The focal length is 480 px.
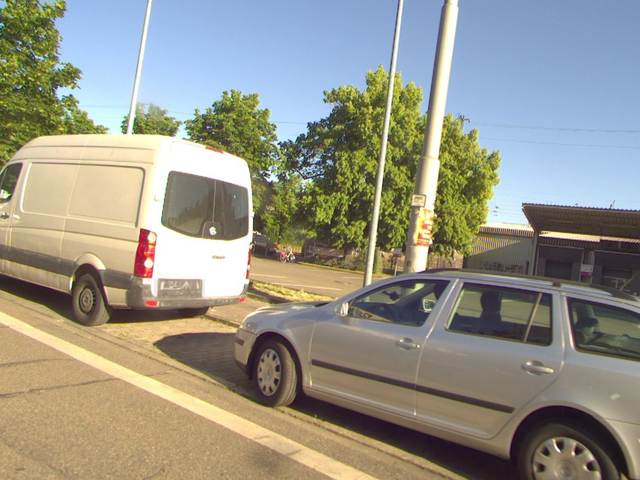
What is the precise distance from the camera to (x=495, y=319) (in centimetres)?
446

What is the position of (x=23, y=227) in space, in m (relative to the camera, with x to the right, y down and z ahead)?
(-4.57, -0.20, 7.86)

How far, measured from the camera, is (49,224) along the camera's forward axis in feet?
24.5

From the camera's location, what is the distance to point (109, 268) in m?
6.54

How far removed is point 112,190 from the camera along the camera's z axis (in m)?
6.75

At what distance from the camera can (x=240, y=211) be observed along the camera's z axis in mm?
7664

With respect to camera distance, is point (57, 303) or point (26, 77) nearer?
point (57, 303)

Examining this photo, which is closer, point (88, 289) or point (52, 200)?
point (88, 289)

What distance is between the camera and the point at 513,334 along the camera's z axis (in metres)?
4.69

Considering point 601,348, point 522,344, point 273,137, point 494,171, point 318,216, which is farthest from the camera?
point 273,137

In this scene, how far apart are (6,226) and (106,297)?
298 centimetres

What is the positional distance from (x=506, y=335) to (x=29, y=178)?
24.6 feet

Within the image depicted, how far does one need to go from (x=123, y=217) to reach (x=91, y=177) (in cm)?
109

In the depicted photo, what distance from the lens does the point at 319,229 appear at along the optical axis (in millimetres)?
32615

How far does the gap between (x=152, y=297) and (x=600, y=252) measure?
26.5m

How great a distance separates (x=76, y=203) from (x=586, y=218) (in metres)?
25.0

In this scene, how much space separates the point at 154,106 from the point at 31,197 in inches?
1420

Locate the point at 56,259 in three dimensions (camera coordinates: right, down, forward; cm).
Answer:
(-376, 27, 724)

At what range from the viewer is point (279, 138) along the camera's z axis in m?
38.1

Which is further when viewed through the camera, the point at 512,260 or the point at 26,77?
the point at 512,260

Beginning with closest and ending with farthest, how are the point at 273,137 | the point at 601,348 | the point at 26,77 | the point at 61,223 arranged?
the point at 601,348
the point at 61,223
the point at 26,77
the point at 273,137

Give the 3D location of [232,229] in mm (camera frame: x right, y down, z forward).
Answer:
(-1348, -149, 7658)

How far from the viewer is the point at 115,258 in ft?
21.2
